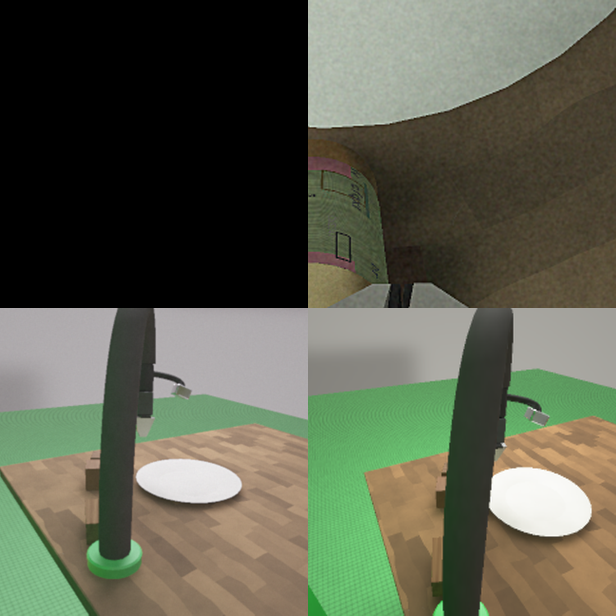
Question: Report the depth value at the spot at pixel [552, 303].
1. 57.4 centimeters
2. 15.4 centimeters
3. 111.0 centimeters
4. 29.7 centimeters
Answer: 4

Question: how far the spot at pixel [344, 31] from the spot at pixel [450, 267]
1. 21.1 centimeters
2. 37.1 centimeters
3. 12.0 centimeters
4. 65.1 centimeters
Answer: 3

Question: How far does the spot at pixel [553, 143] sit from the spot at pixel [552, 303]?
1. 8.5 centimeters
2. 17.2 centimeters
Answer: 1

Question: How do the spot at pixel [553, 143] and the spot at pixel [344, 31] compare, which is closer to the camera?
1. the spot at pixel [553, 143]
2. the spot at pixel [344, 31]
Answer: 2

